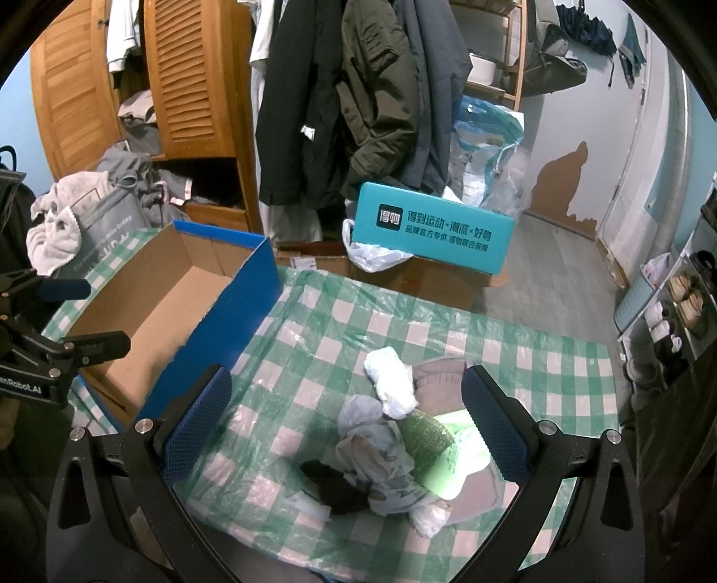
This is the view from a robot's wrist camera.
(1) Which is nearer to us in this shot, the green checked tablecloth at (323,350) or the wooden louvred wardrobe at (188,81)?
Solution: the green checked tablecloth
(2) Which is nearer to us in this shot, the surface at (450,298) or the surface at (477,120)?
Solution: the surface at (477,120)
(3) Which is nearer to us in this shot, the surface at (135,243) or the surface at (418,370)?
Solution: the surface at (418,370)
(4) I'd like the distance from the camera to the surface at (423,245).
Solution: approximately 569 mm
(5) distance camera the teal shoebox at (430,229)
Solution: approximately 550 mm
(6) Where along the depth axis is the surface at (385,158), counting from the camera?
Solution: approximately 514 mm
